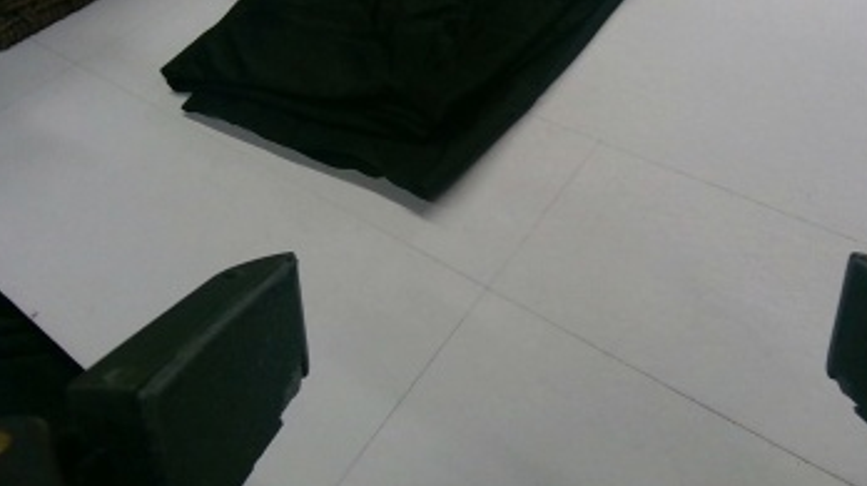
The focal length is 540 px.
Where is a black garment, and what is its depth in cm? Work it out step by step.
Pixel: (392, 46)
Edges: (165, 68), (564, 68)
Apparent size = 564 - 165 = 399 px
Real size ≈ 22.2 cm
Distance = focal length × real size / apparent size = 540 × 22.2 / 399 = 30.0 cm
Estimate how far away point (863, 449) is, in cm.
17.1
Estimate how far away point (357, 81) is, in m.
0.276
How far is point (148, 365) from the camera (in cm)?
6.0
